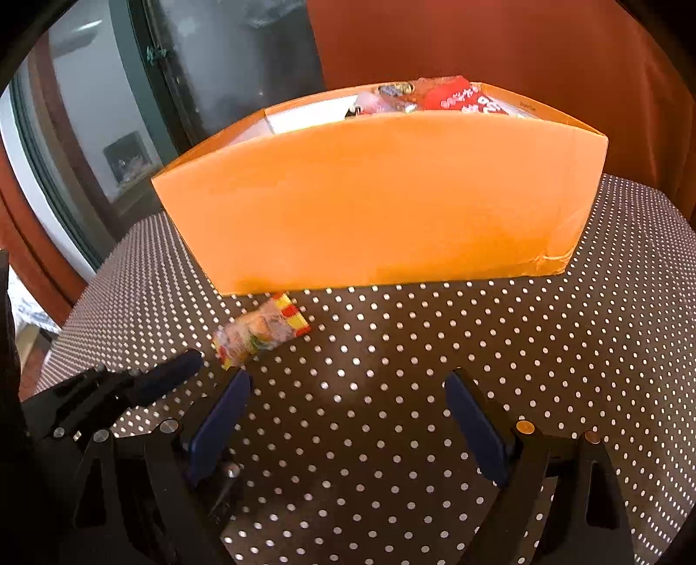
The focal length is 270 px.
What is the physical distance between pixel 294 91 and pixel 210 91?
21.0 centimetres

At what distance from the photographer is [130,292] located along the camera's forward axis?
0.28m

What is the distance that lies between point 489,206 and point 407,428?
5.13 inches

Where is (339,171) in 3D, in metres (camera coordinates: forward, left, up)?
(0.125, 0.003, 0.064)

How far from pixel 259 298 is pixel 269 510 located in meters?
0.16

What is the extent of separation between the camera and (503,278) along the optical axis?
0.18m

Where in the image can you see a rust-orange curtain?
[522, 52]

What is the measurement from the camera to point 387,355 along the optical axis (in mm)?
158

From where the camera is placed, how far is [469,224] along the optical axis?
143mm

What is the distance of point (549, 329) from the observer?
0.463ft

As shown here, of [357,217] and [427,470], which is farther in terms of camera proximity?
[357,217]

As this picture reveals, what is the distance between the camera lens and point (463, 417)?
91 mm

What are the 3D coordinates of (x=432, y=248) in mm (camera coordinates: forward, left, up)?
(161, -55, 30)

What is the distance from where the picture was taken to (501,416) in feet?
0.24

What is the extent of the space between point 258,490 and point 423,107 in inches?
9.91

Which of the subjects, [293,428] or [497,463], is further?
[293,428]

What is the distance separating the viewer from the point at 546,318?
14.7cm

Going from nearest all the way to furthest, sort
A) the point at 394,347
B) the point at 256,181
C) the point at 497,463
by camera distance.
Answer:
1. the point at 497,463
2. the point at 256,181
3. the point at 394,347
